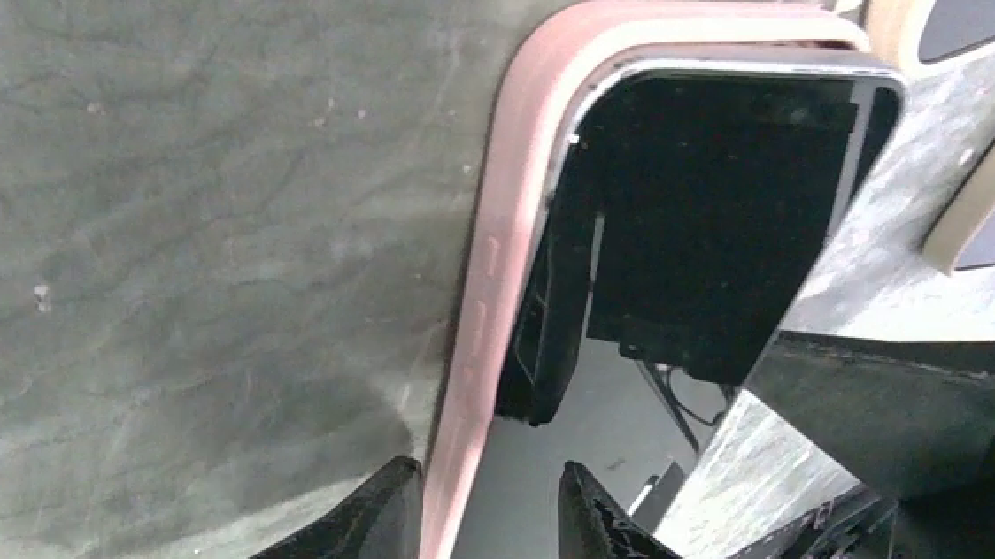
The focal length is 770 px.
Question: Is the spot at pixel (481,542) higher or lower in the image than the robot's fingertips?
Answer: Lower

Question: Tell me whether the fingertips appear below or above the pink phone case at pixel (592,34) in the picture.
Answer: Below

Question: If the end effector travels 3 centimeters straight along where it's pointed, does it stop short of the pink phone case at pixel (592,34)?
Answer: No

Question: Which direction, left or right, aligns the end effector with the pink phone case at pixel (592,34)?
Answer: Right

